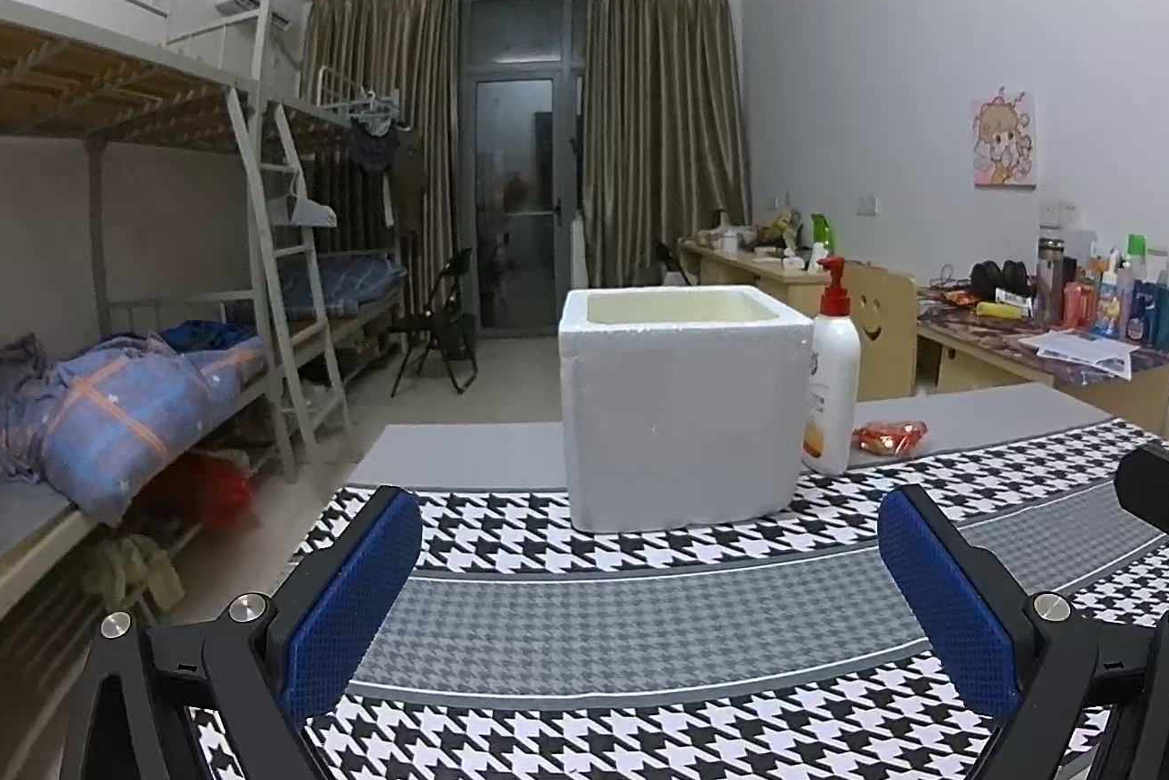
**Quick one: depth of the white foam box seen at column 686, row 385?**
approximately 37.3 centimeters

**Quick check: width of the white foam box seen at column 686, row 385?**
approximately 17.3 centimeters

**From where this photo was taken, how far away is the small red packet seen at column 885, row 441?**
approximately 50.9 centimeters

